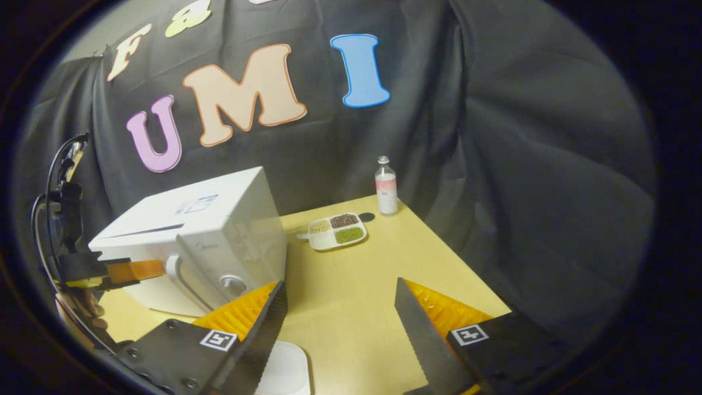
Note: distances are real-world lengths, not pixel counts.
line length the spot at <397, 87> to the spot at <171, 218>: 74.3 centimeters.
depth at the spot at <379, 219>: 62.3 centimeters.
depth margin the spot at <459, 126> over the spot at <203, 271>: 45.3 centimeters.
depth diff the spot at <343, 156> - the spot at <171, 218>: 42.1 centimeters.
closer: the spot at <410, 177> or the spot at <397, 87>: The spot at <397, 87>.
